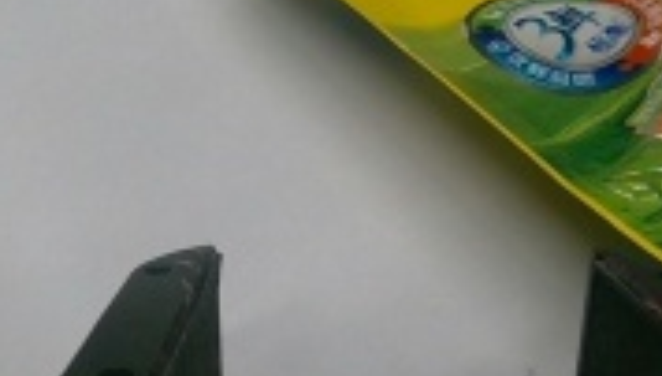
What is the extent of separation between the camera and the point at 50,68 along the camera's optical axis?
191mm

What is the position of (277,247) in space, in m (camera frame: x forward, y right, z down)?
(0.150, -0.010, 0.011)

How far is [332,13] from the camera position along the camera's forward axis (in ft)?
0.665

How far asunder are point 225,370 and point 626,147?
3.00 inches

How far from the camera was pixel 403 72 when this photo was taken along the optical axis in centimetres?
18.5

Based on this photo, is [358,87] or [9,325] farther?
[358,87]

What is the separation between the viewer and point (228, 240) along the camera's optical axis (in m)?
0.152

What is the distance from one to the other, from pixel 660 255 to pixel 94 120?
4.65 inches

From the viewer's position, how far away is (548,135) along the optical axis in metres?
0.141

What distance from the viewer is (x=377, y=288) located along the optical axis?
0.467ft

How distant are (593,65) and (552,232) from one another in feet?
0.108

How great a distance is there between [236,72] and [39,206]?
0.179 ft

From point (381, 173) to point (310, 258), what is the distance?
0.084 feet

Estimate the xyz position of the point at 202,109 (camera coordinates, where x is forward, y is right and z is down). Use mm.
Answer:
(179, -28, -17)

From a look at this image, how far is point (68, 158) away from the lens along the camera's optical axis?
0.169m

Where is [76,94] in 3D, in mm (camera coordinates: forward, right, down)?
(184, -57, -21)

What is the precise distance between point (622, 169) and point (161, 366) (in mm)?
88

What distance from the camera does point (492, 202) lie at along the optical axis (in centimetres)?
15.6

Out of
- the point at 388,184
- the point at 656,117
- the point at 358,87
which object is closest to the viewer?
the point at 656,117

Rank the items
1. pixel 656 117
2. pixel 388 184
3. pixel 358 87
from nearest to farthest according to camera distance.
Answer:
pixel 656 117 < pixel 388 184 < pixel 358 87

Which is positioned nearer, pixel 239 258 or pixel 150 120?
pixel 239 258

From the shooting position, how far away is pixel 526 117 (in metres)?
0.145

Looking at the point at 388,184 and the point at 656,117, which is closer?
the point at 656,117
